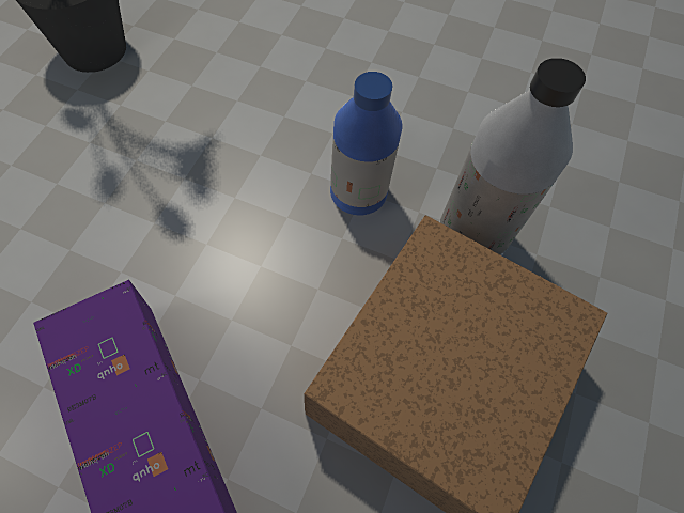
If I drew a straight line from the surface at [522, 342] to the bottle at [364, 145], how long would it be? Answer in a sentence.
The segment joining the surface at [522, 342] and the bottle at [364, 145] has a length of 19.7 centimetres.
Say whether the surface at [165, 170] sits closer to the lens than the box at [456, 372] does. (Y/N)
N
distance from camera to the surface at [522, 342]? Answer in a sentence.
The scene depth at the surface at [522, 342] is 39.0 centimetres.
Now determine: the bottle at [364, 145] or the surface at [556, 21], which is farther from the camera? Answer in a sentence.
From the camera's viewpoint, the farther of the bottle at [364, 145] and the surface at [556, 21] is the surface at [556, 21].
